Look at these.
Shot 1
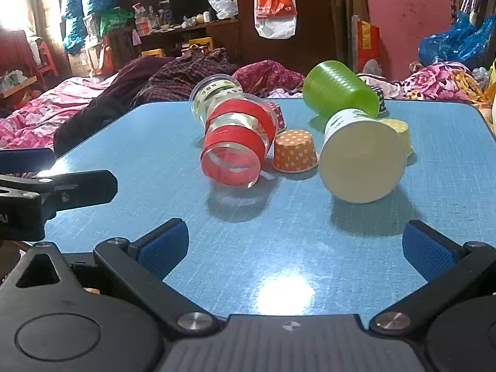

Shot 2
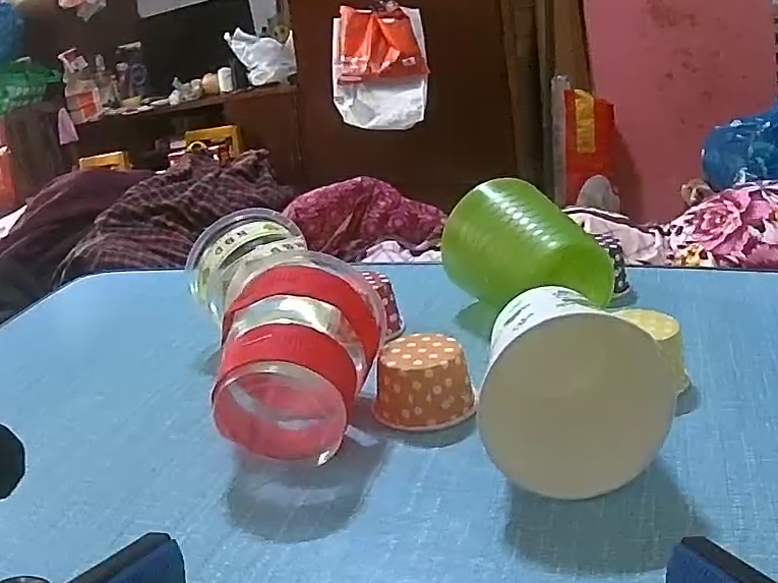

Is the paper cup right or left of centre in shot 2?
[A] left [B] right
[B] right
